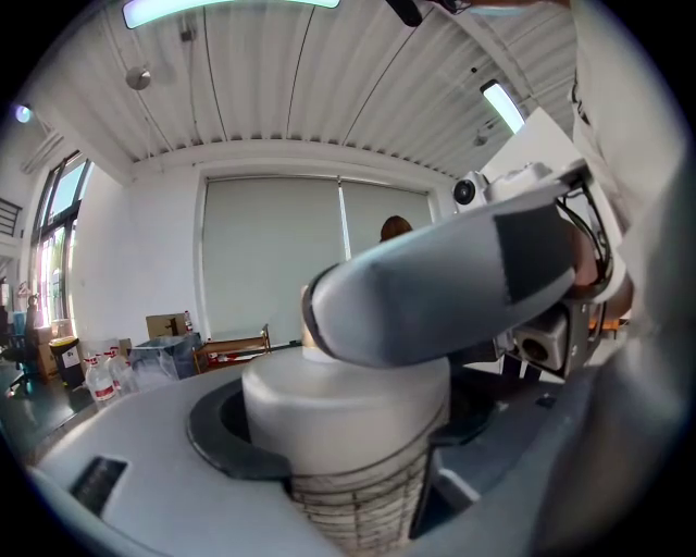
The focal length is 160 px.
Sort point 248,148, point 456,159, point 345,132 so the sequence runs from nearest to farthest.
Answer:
point 248,148 → point 345,132 → point 456,159

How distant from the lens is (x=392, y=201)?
250.9 centimetres

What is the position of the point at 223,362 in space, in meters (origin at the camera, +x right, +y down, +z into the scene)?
(-1.322, 0.894, 1.384)

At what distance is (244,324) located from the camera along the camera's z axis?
1.659 meters

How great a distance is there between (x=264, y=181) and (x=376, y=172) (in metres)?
1.598

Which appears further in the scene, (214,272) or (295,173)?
(295,173)

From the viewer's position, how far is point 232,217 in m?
1.670

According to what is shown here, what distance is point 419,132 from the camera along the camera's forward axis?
170.1 cm

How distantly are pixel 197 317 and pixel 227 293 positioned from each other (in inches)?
16.64

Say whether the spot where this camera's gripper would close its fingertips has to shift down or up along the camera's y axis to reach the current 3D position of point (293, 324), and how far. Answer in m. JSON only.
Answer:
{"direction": "down", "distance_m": 0.500}

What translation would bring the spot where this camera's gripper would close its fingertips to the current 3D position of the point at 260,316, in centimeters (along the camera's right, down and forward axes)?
(-101.9, 37.8, 163.0)

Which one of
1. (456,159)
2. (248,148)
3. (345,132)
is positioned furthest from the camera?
(456,159)

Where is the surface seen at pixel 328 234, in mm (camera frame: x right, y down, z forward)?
(-253, -581, 2103)

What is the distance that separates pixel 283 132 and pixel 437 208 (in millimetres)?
2761

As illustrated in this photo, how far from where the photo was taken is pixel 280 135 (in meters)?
1.562

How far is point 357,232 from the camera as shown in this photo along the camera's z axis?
224.6cm

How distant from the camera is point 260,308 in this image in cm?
174.6

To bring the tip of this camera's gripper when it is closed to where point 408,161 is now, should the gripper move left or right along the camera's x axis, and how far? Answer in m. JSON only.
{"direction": "right", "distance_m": 1.007}

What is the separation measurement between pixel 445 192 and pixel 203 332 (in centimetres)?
437.4

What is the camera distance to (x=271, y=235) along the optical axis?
1.837 meters

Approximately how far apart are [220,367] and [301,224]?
6.065ft

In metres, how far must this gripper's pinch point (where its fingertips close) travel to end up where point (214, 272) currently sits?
2.112

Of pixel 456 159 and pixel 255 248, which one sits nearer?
pixel 255 248

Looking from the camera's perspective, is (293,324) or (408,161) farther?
(408,161)

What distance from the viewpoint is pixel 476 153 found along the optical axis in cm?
200.3

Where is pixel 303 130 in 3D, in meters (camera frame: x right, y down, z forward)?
(-0.539, -1.815, 1.561)

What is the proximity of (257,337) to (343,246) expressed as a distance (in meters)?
1.518
